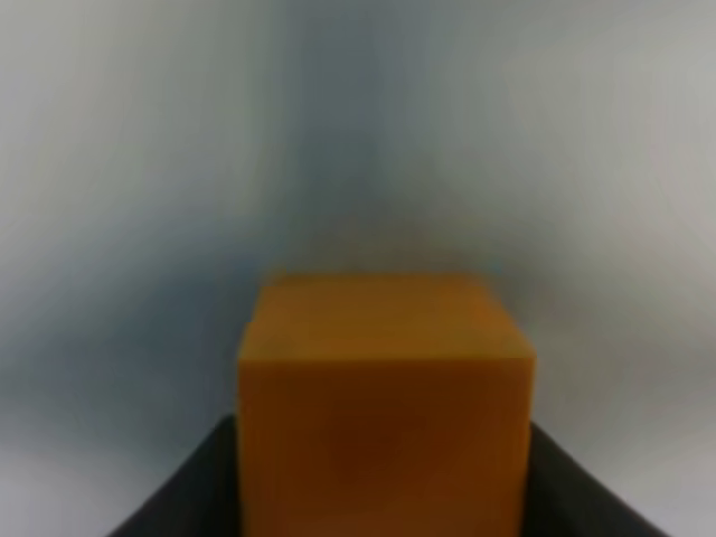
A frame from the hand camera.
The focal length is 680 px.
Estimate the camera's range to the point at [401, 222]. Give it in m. 0.131 metres from the camera.
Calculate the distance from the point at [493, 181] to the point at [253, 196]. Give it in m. It comes to 0.046 metres.
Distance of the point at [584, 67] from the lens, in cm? I'd estimate 12.4 centimetres.
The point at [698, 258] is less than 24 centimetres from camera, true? Yes.
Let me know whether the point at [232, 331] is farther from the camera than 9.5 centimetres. Yes.
